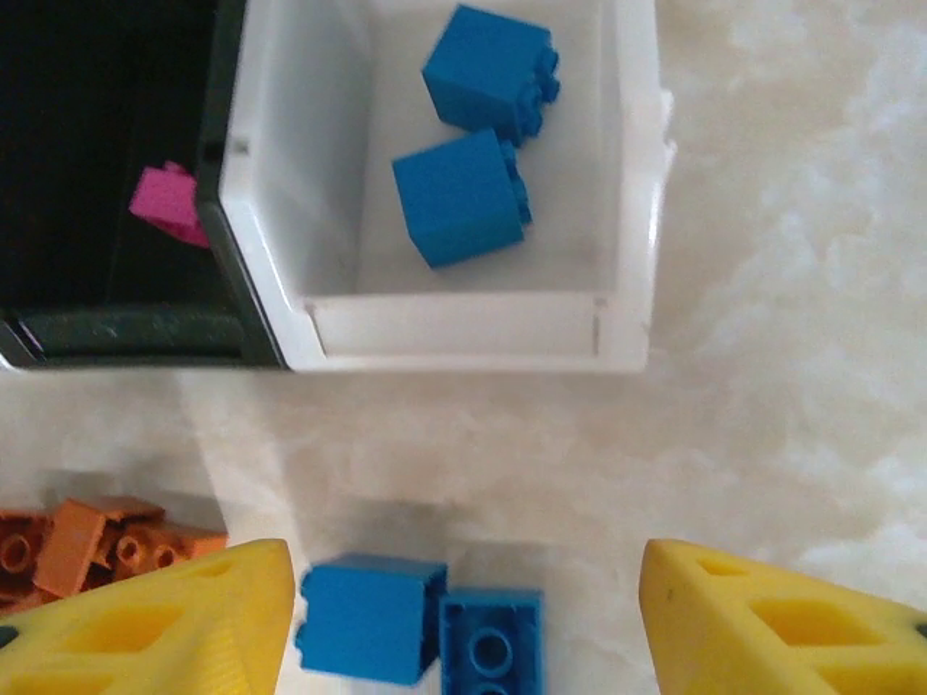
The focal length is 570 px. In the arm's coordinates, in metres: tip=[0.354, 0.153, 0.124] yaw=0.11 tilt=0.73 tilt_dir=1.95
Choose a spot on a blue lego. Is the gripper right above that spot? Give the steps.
Blue lego: pixel (487, 73)
Where the gripper would land: (539, 530)
Gap right in the picture: about -0.010 m
Gap up in the picture: about 0.159 m
Picture right, in the arm's axes = (cos(yaw), sin(yaw)) = (cos(0.11), sin(0.11)) = (0.994, 0.110)
Picture up, in the arm's axes = (-sin(yaw), cos(yaw)) = (-0.110, 0.994)
Move = gap right * picture right + gap up * picture up = -0.010 * (0.994, 0.110) + 0.159 * (-0.110, 0.994) = (-0.027, 0.157) m
Goal = tip + move = (0.354, 0.153) + (-0.027, 0.157) = (0.327, 0.310) m
Distance to move = sqrt((-0.027)^2 + 0.157^2) = 0.159 m
Lined up (within 0.02 m)? 0.159 >= 0.02, so no
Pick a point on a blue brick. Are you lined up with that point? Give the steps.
Blue brick: pixel (490, 626)
Where the gripper would land: (539, 530)
Gap right in the picture: about -0.014 m
Gap up in the picture: about -0.029 m
Picture right, in the arm's axes = (cos(yaw), sin(yaw)) = (cos(0.11), sin(0.11)) = (0.994, 0.110)
Picture up, in the arm's axes = (-sin(yaw), cos(yaw)) = (-0.110, 0.994)
Move = gap right * picture right + gap up * picture up = -0.014 * (0.994, 0.110) + (-0.029) * (-0.110, 0.994) = (-0.011, -0.030) m
Goal = tip + move = (0.354, 0.153) + (-0.011, -0.030) = (0.343, 0.123) m
Distance to move = sqrt((-0.011)^2 + (-0.030)^2) = 0.032 m
Lined up (within 0.02 m)? 0.032 >= 0.02, so no
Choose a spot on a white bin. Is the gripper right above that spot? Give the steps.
White bin: pixel (333, 102)
Where the gripper would land: (539, 530)
Gap right in the picture: about -0.067 m
Gap up in the picture: about 0.153 m
Picture right, in the arm's axes = (cos(yaw), sin(yaw)) = (cos(0.11), sin(0.11)) = (0.994, 0.110)
Picture up, in the arm's axes = (-sin(yaw), cos(yaw)) = (-0.110, 0.994)
Move = gap right * picture right + gap up * picture up = -0.067 * (0.994, 0.110) + 0.153 * (-0.110, 0.994) = (-0.083, 0.145) m
Goal = tip + move = (0.354, 0.153) + (-0.083, 0.145) = (0.271, 0.298) m
Distance to move = sqrt((-0.083)^2 + 0.145^2) = 0.167 m
Lined up (within 0.02 m)? 0.167 >= 0.02, so no
